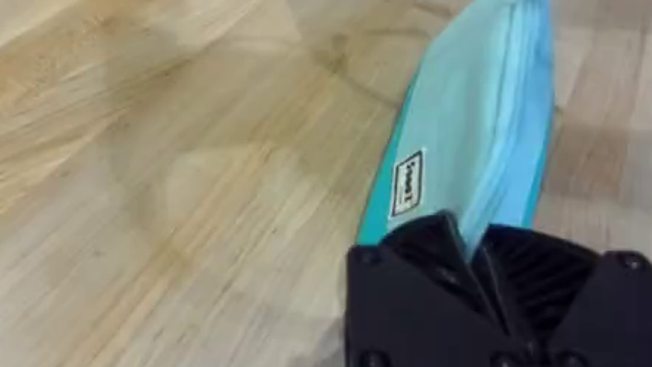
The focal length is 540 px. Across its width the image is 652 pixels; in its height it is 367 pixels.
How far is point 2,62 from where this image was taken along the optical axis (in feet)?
1.034

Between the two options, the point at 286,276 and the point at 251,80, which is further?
the point at 251,80

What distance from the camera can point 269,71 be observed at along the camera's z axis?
34.5 cm

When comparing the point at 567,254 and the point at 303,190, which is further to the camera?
the point at 303,190

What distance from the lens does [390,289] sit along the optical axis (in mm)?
125

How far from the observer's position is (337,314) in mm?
249

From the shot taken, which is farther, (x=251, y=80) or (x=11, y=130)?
(x=251, y=80)

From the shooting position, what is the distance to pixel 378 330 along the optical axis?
0.371ft

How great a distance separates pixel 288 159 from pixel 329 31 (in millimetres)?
126

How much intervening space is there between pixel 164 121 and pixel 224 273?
0.339ft

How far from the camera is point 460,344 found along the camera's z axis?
0.108m

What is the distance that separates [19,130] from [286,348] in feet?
0.602

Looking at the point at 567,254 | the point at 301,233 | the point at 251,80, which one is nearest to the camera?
the point at 567,254

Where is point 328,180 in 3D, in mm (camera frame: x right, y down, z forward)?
(1, -2, 297)

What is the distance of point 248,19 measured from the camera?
0.376 m

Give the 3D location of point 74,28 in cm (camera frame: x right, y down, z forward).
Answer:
(-15.9, -9.8, 34.2)

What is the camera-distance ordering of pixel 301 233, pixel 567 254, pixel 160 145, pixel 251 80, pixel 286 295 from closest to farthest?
1. pixel 567 254
2. pixel 286 295
3. pixel 301 233
4. pixel 160 145
5. pixel 251 80

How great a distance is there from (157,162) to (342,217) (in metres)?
0.103

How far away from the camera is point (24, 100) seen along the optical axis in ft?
0.986

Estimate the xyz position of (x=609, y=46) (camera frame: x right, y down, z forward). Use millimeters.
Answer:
(227, -110, 424)

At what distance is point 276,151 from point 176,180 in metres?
0.057

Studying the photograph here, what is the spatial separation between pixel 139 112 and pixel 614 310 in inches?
10.43

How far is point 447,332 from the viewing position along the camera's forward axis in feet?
0.366
